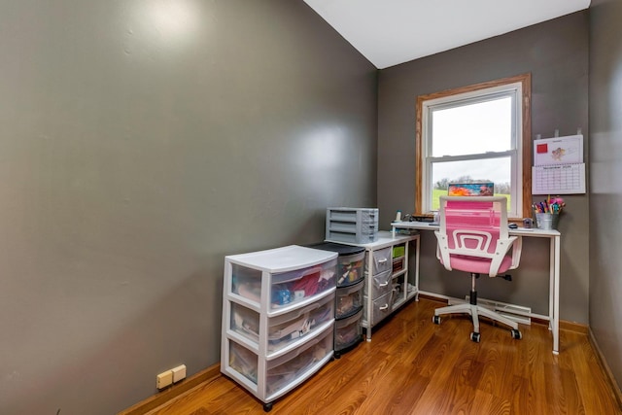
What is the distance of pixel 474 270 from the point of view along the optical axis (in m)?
2.08

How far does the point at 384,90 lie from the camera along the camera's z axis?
3193 millimetres

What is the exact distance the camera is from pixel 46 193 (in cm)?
99

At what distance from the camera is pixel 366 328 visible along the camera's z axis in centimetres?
201

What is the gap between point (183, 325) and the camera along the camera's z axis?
4.60 ft

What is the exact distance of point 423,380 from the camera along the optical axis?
1549 mm

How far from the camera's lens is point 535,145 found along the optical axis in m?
2.31

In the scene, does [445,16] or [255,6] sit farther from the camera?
[445,16]

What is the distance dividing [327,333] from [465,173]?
218 cm

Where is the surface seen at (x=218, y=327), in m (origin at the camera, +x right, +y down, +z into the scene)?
(-0.54, 0.69, 1.56)

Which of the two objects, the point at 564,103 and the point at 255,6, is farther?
the point at 564,103

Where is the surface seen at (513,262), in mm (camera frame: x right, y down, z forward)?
(1572, 430, 2078)

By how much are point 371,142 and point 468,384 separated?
2380 mm

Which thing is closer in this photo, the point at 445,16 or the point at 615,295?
the point at 615,295

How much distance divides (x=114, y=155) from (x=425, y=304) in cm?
283

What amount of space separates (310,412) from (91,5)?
2022 millimetres

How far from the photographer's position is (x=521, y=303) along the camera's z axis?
240 cm

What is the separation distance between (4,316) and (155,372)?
0.64 metres

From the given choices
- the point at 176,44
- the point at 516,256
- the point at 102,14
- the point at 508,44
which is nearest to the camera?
the point at 102,14

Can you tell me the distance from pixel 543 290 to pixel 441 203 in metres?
1.23

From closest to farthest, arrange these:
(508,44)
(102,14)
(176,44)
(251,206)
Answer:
(102,14)
(176,44)
(251,206)
(508,44)

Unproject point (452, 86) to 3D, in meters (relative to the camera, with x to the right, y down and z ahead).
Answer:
(1.46, -1.24, 2.76)

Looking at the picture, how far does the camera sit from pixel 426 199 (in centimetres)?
295
